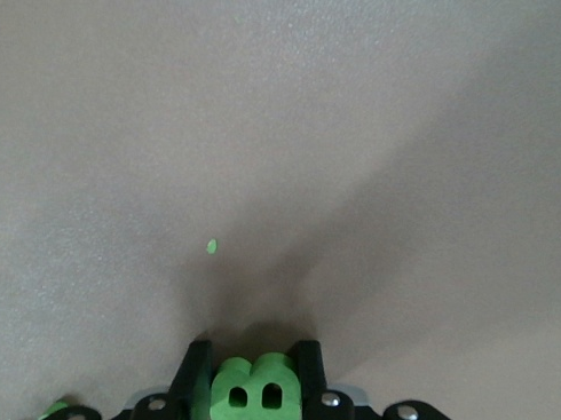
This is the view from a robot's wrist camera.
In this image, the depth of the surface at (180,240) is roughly 0.15 meters.
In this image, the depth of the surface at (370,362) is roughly 0.16 meters.
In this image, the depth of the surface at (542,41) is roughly 0.14 meters.
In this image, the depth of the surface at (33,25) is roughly 0.14 meters.
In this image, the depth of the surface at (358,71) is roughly 0.14 meters.
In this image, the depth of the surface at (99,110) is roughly 0.14 meters.
